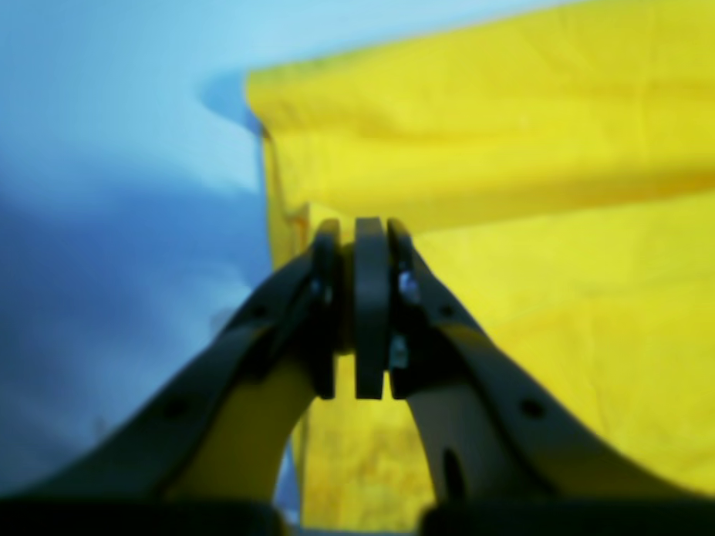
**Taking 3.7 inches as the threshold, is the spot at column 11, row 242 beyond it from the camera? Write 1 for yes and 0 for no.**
1

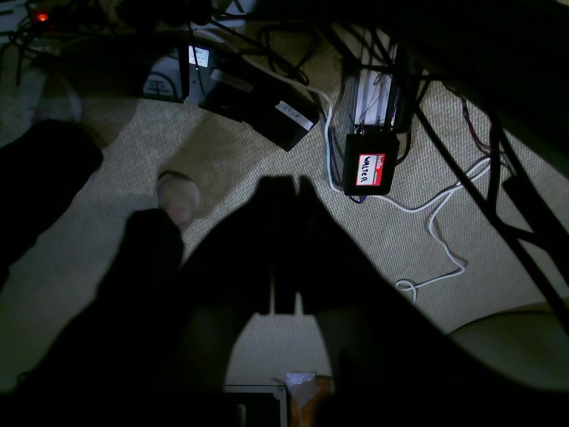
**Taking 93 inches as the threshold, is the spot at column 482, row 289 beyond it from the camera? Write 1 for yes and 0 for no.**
0

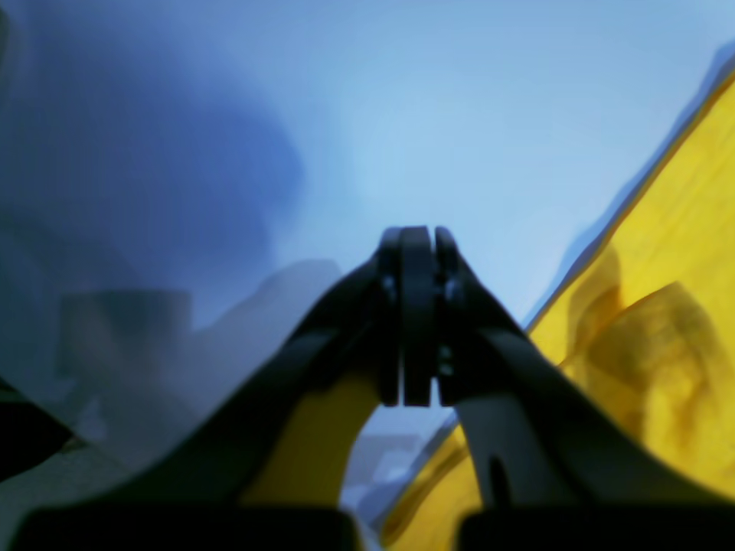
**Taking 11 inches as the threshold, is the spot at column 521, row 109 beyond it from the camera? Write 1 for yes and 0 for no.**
0

